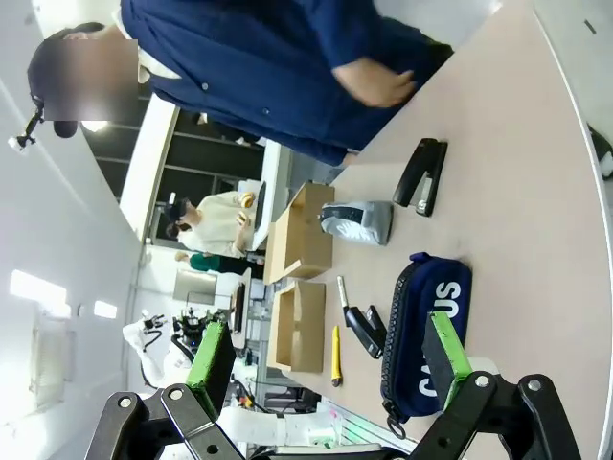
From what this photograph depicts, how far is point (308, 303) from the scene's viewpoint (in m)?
0.91

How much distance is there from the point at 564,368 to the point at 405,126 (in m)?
0.51

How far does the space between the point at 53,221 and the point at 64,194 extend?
0.33 meters

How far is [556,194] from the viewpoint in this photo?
0.975 ft

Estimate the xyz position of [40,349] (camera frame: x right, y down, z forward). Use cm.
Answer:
(-226.0, 96.0, 226.0)

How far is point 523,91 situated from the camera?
34.6 centimetres

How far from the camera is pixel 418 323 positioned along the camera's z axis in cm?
40.6

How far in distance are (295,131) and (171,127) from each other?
287.84 inches

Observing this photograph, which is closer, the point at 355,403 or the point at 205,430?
the point at 205,430

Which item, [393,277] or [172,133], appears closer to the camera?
[393,277]

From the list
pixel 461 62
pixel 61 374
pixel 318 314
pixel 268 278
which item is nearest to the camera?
pixel 461 62

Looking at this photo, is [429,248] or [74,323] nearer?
[429,248]

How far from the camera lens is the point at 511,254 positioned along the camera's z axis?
0.35 metres

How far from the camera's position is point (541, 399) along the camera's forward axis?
0.08 m

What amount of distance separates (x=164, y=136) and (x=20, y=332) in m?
5.85

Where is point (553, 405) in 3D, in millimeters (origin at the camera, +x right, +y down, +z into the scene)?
(70, 48, 73)

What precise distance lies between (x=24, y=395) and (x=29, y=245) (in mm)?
1185

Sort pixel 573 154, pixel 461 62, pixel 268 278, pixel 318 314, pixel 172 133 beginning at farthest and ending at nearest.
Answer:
pixel 172 133 > pixel 268 278 > pixel 318 314 > pixel 461 62 > pixel 573 154

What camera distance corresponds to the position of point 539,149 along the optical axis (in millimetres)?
322

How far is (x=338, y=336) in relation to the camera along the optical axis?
80.0 cm

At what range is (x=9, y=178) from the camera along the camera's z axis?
5.724 ft

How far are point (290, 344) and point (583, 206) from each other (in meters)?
0.92

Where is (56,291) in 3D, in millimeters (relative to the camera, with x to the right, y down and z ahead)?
(-2319, 511, 2641)
